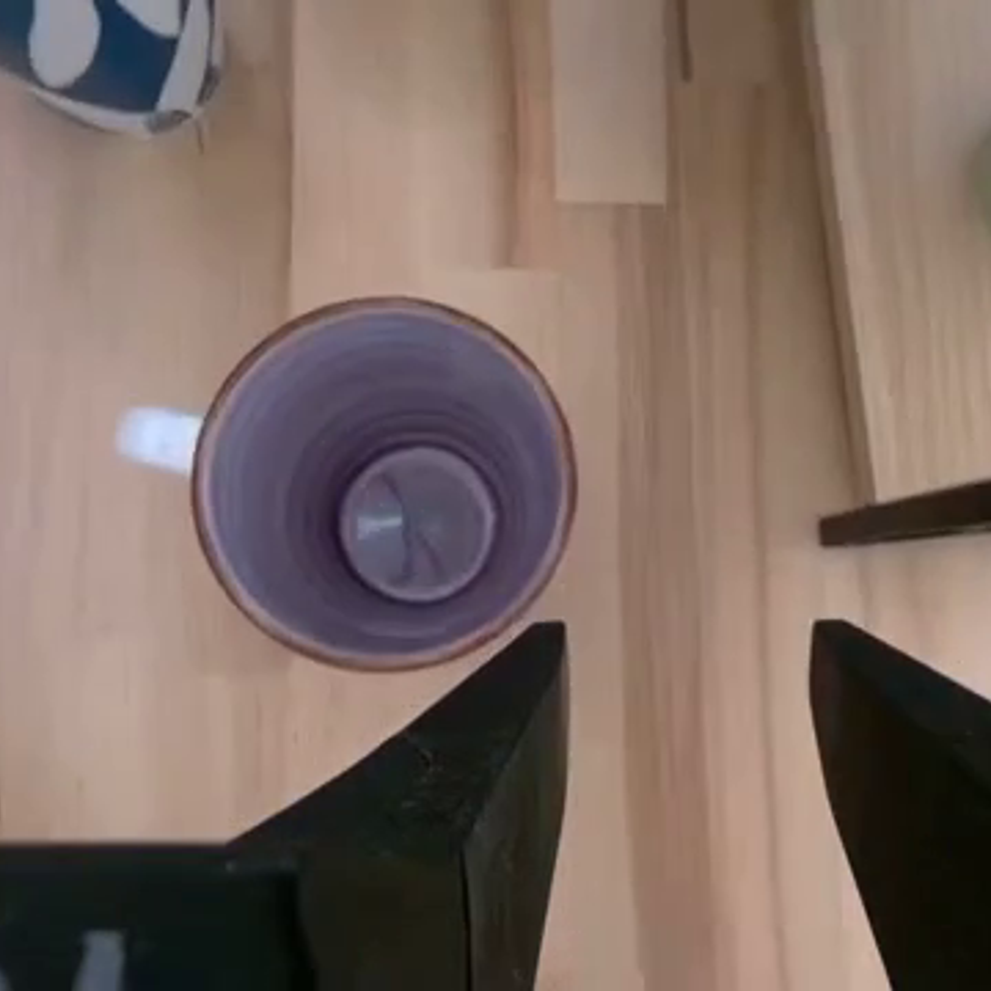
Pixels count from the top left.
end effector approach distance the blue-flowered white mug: 0.186 meters.
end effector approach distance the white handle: 0.189 meters.
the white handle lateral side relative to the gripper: Left.
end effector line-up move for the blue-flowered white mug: Left: 0.155 meters, up: 0.086 meters.
